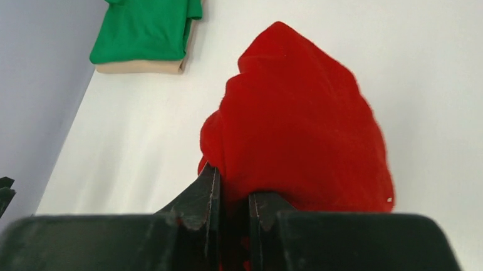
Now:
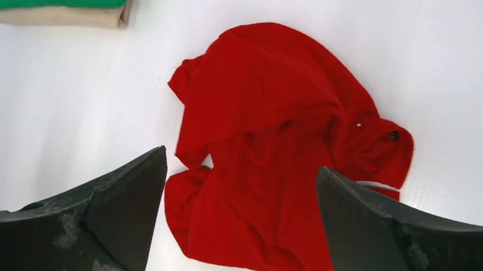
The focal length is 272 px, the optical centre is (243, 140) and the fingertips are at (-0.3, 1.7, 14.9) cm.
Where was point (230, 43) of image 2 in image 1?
[248, 89]
